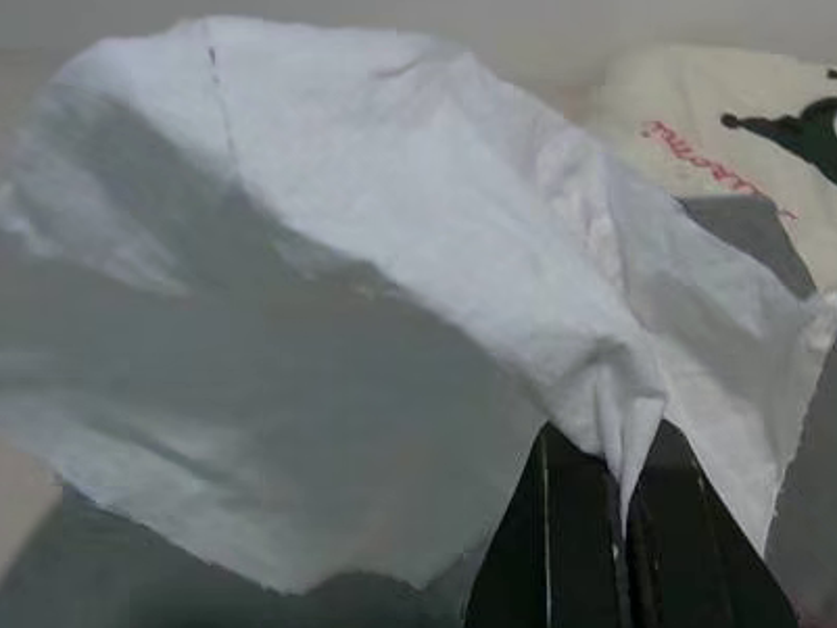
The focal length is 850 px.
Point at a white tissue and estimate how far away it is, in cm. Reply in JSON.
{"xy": [305, 268], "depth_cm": 10.0}
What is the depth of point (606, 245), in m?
0.126
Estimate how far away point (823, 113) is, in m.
0.806
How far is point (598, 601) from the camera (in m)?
0.070
